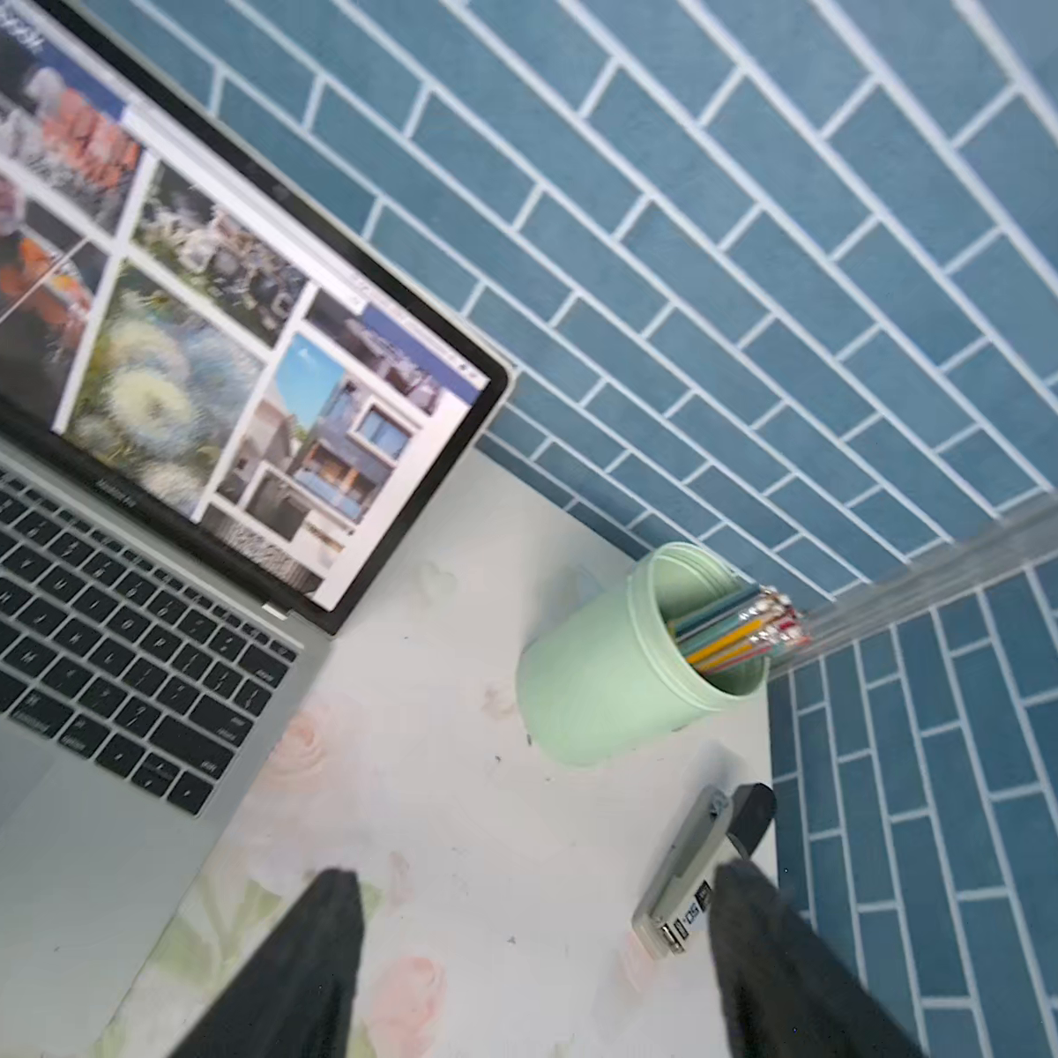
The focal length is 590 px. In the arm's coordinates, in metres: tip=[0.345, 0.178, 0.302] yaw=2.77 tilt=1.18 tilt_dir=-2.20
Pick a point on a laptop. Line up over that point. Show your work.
Laptop: pixel (39, 516)
Where the gripper would land: (214, 974)
Gap right in the image: about -0.154 m
Gap up in the image: about 0.197 m
Image right, in the arm's axes = (cos(yaw), sin(yaw)) = (cos(2.77), sin(2.77)) = (-0.932, 0.363)
Image up, in the arm's axes = (-sin(yaw), cos(yaw)) = (-0.363, -0.932)
Move = gap right * image right + gap up * image up = -0.154 * (-0.932, 0.363) + 0.197 * (-0.363, -0.932) = (0.072, -0.240) m
Target = tip + move = (0.345, 0.178) + (0.072, -0.240) = (0.417, -0.062) m
Distance to move = sqrt(0.072^2 + (-0.240)^2) = 0.251 m
Lined up before moving (within 0.02 m)? 0.251 >= 0.02, so no
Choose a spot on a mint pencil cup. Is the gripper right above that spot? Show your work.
Mint pencil cup: pixel (609, 685)
Where the gripper would land: (214, 974)
Gap right in the image: about 0.188 m
Gap up in the image: about 0.154 m
Image right, in the arm's axes = (cos(yaw), sin(yaw)) = (cos(2.77), sin(2.77)) = (-0.932, 0.363)
Image up, in the arm's axes = (-sin(yaw), cos(yaw)) = (-0.363, -0.932)
Move = gap right * image right + gap up * image up = 0.188 * (-0.932, 0.363) + 0.154 * (-0.363, -0.932) = (-0.231, -0.075) m
Target = tip + move = (0.345, 0.178) + (-0.231, -0.075) = (0.114, 0.103) m
Distance to move = sqrt((-0.231)^2 + (-0.075)^2) = 0.243 m
Lined up (within 0.02 m)? 0.243 >= 0.02, so no
